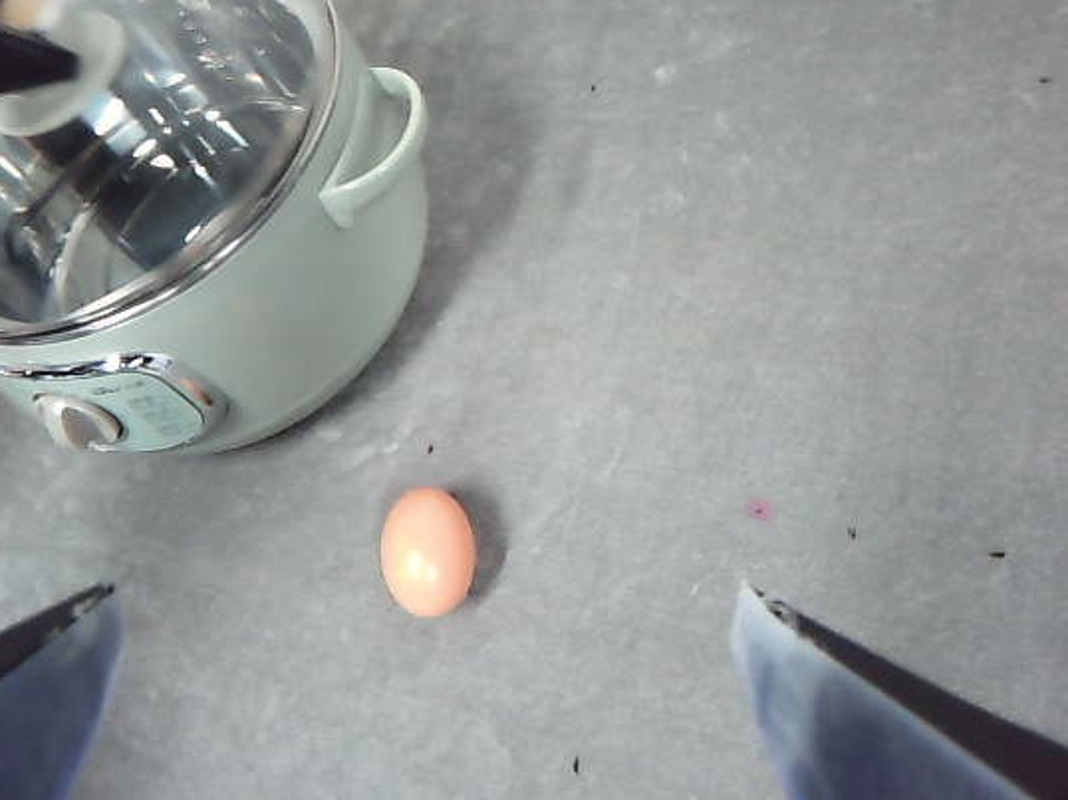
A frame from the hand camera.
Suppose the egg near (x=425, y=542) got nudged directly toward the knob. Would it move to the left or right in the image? left
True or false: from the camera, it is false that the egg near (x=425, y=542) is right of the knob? false
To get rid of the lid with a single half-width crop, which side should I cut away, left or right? left
